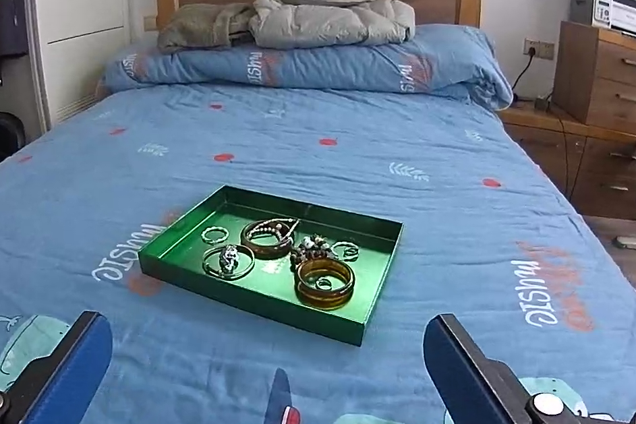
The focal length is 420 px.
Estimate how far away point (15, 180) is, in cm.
82.6
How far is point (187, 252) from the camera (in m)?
0.572
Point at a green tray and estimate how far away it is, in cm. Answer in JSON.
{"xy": [237, 205], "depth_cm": 68.5}
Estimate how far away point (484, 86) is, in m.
1.336
